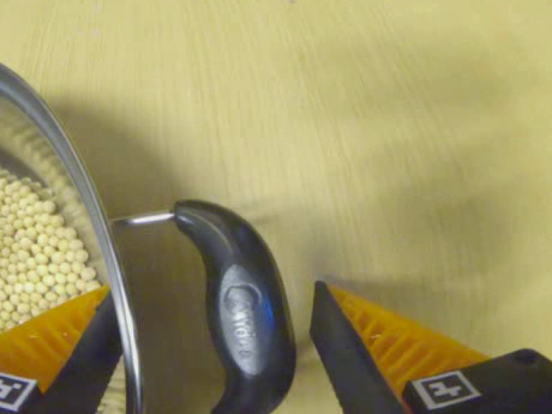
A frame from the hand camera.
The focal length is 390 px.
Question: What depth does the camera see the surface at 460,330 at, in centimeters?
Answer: around 16.0 centimeters

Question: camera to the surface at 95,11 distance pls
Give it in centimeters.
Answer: around 21.3 centimeters

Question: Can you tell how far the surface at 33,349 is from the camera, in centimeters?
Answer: around 9.4 centimeters

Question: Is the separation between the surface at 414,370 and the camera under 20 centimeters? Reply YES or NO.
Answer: YES

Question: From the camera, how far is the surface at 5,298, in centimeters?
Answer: around 16.2 centimeters

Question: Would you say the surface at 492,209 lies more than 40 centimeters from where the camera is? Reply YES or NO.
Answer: NO

